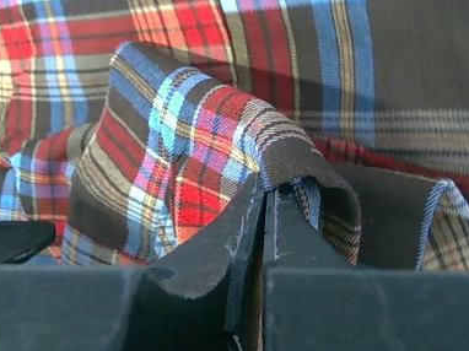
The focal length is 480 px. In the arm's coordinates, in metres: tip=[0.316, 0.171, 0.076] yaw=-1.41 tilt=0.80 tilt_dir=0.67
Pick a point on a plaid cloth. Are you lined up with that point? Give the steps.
Plaid cloth: at (399, 17)
Spot straight below the gripper: (331, 150)
Error right in the image ≈ 0.027 m
Error up in the image ≈ 0.051 m
Image right, in the arm's axes = (cos(yaw), sin(yaw)) = (cos(-1.41), sin(-1.41)) = (0.160, -0.987)
Image up, in the arm's axes = (-sin(yaw), cos(yaw)) = (0.987, 0.160)
Move = error right × image right + error up × image up = 0.027 × (0.160, -0.987) + 0.051 × (0.987, 0.160) = (0.055, -0.018) m
New position = tip + move = (0.316, 0.171) + (0.055, -0.018) = (0.371, 0.153) m
Distance to move = √(0.055² + (-0.018)²) = 0.058 m
Lined up (within 0.02 m)? 0.058 ≥ 0.02, so no
